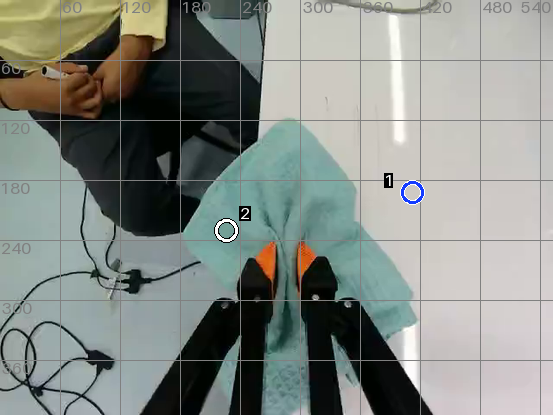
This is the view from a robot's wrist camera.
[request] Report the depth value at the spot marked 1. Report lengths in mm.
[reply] Roughly 221 mm.
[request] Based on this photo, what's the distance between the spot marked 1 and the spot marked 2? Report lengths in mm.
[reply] Roughly 197 mm.
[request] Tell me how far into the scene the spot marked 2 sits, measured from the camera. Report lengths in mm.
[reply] Roughly 195 mm.
